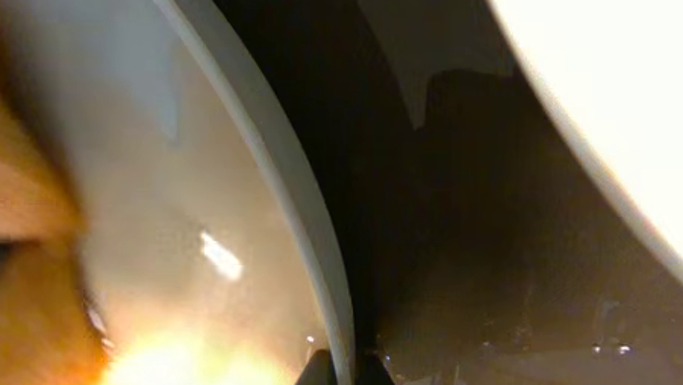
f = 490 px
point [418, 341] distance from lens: 9.3 cm
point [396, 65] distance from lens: 7.2 cm
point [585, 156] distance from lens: 6.9 cm
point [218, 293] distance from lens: 10.2 cm
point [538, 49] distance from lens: 6.6 cm
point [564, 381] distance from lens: 8.4 cm
